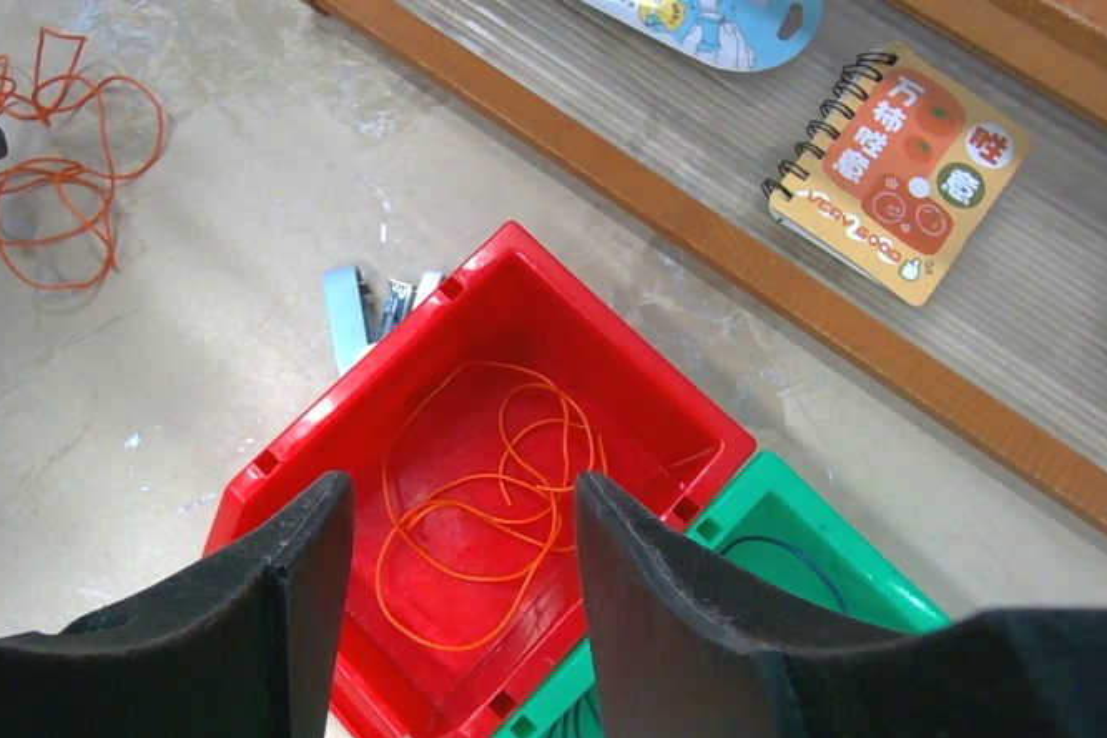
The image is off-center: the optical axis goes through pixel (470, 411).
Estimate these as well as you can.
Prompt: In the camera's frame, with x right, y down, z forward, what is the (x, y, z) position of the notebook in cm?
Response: (19.0, -10.8, 31.7)

